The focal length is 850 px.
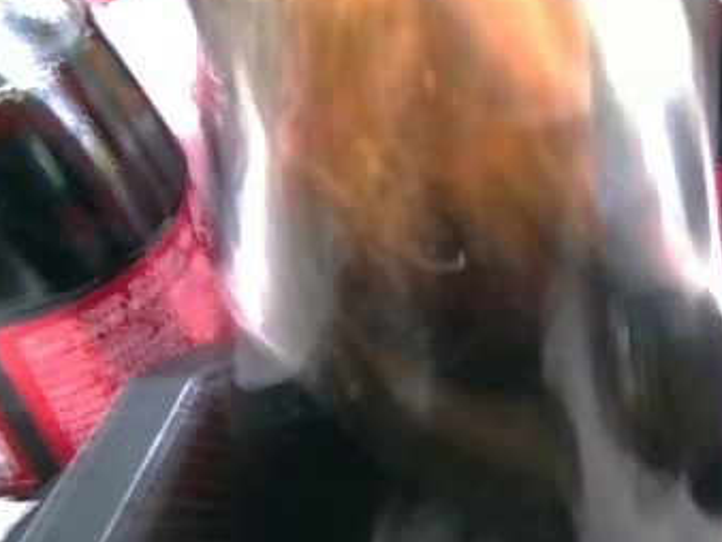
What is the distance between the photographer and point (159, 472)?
0.068 metres

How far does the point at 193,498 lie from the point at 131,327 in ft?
0.188

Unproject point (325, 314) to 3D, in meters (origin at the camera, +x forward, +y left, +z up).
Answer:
(0.066, 0.003, -0.003)

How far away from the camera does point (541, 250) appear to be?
6.2 cm

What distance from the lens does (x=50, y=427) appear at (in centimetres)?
12.3

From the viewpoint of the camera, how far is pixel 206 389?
77 mm

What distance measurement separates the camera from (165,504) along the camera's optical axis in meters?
0.067

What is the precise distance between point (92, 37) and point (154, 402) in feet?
0.210

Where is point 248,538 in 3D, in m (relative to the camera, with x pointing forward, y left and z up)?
(0.081, 0.011, -0.026)

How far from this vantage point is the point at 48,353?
11.9 centimetres

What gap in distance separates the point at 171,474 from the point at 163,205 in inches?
2.51

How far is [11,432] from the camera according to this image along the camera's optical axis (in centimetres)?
12.3

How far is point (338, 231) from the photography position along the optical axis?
66 mm
